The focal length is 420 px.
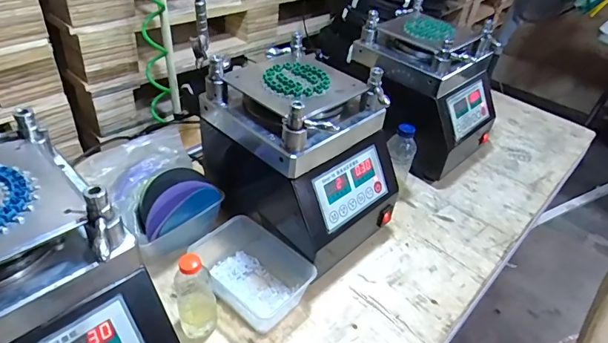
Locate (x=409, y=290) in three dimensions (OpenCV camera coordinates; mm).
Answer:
(176, 199, 698)

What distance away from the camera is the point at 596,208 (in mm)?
2099

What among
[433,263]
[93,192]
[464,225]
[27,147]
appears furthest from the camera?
[464,225]

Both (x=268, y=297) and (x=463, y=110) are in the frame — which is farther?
(x=463, y=110)

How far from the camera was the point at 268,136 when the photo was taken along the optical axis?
0.58 m

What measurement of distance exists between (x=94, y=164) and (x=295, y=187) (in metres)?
0.32

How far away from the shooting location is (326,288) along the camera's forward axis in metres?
0.68

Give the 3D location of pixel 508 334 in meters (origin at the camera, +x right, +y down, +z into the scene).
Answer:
(0.746, 0.595, 1.526)

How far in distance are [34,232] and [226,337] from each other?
31.8 centimetres

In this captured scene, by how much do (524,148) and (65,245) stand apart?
1023 mm

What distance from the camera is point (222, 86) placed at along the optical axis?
2.121 feet

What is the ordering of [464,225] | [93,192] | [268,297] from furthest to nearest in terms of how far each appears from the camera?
[464,225], [268,297], [93,192]

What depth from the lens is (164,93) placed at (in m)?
0.98

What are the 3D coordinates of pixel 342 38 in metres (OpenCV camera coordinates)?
(0.118, -0.401, 1.264)

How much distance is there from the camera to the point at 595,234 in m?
2.01

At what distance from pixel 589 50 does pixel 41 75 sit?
2.09 m

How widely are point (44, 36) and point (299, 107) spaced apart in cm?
60.1

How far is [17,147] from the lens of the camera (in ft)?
1.53

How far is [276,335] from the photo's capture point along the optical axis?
608 mm

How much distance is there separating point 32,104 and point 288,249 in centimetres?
62.7

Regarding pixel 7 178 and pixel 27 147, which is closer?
pixel 7 178

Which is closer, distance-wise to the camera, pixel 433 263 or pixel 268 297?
pixel 268 297

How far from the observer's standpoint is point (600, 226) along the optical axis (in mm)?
2051
